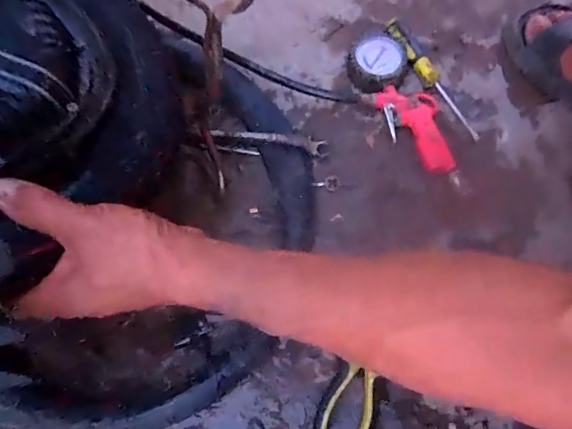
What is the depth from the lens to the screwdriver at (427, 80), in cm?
52.8
